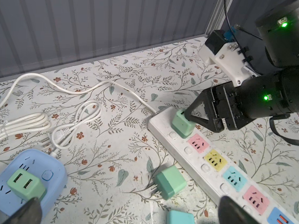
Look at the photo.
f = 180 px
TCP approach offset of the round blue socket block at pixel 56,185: 148 millimeters
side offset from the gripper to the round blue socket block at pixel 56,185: 118 millimeters left
